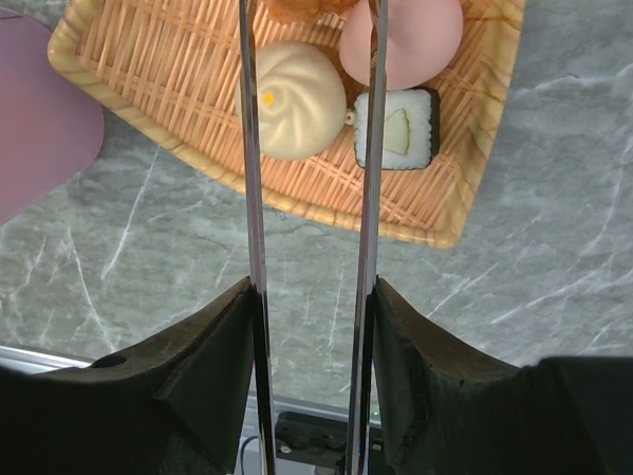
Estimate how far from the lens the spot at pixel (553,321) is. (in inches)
12.3
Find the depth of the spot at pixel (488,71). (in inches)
7.7
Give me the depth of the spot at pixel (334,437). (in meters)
0.409
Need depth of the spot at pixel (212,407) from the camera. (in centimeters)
9.1
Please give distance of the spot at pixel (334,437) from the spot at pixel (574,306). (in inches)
9.9
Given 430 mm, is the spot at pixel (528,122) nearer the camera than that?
Yes
